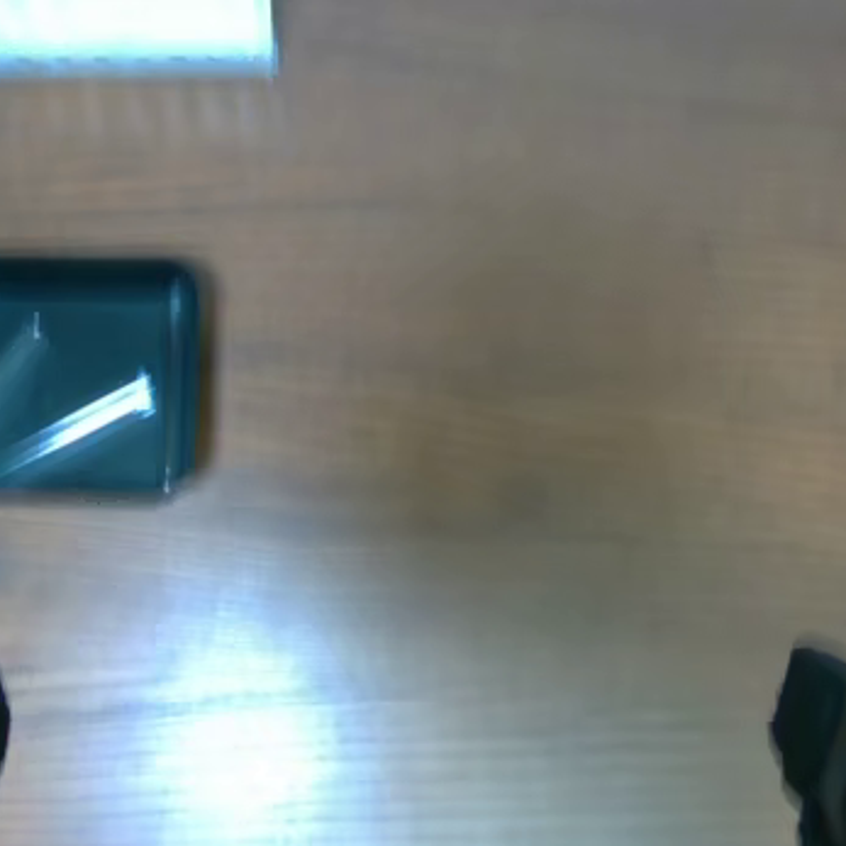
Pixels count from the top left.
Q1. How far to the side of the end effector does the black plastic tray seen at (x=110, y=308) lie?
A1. That's 6.5 inches left.

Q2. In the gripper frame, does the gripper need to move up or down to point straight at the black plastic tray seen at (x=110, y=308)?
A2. It's down in the gripper's frame.

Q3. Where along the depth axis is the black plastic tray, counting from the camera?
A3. I'd estimate 17.9 inches.

